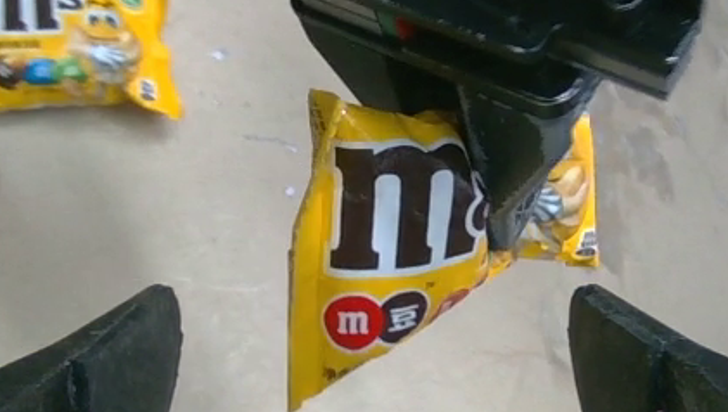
Which is nearer in depth, point 108,9 or point 623,402? -> point 623,402
Which is nearer in depth, point 699,298 or point 289,218? -> point 289,218
Which is nearer in depth, point 701,90 or point 14,374? -> point 14,374
How far does point 568,123 lie from the point of view of this shot? -> approx. 5.1 in
I need the actual distance from point 623,402 to point 14,374, not the on-screen one. -> approx. 3.5 in
